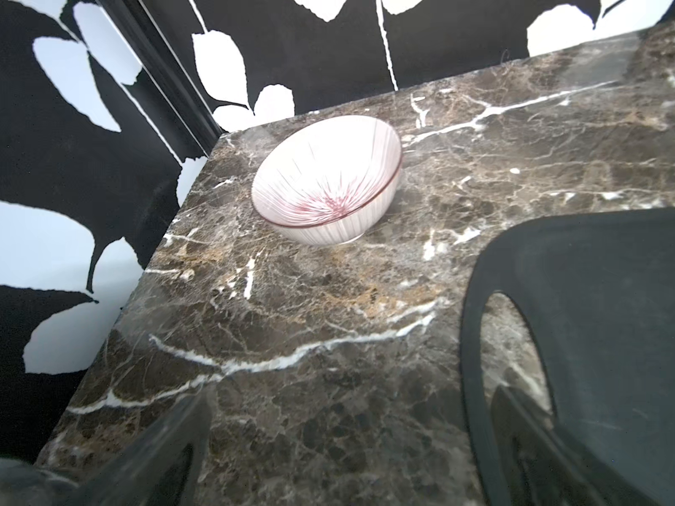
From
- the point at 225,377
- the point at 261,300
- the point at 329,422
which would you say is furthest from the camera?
the point at 261,300

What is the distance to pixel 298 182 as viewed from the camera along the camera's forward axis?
9.78 inches

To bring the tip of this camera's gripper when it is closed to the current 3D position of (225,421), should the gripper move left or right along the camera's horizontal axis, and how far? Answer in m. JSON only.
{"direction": "left", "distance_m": 0.073}

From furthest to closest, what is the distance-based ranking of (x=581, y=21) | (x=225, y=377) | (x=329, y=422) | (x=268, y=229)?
(x=581, y=21)
(x=268, y=229)
(x=225, y=377)
(x=329, y=422)

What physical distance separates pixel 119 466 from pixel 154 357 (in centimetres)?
18.4

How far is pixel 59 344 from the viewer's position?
26.8cm

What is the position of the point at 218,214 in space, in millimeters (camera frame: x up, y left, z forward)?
(40, 131, 317)

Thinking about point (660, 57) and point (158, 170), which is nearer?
point (660, 57)

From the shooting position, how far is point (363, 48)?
351 mm

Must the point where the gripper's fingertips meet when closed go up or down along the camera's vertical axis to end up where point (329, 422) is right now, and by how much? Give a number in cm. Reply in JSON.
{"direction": "down", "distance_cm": 4.2}

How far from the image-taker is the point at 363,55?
35.7 cm

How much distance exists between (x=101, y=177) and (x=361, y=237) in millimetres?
296

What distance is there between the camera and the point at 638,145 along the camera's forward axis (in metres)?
0.204

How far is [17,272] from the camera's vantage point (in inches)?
9.77

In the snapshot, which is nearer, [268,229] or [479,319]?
[479,319]

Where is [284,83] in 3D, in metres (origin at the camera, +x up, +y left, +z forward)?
(0.223, 0.074, 0.395)

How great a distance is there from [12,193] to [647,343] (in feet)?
1.498

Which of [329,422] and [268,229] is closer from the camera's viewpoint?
[329,422]

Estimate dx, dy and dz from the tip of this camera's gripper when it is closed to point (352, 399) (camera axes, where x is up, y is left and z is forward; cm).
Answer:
(-3.1, -0.6, 7.1)

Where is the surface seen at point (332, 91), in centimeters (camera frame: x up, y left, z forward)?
(21.1, 0.6, 39.2)

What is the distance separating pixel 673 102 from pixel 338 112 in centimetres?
31.2

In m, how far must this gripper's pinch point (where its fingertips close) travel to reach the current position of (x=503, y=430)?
0.048

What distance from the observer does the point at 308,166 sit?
0.250 meters

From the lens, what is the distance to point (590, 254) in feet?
0.555

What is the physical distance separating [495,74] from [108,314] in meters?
0.487

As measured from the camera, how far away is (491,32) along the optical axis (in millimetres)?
318

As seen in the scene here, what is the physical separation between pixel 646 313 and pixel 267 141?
1.263 ft
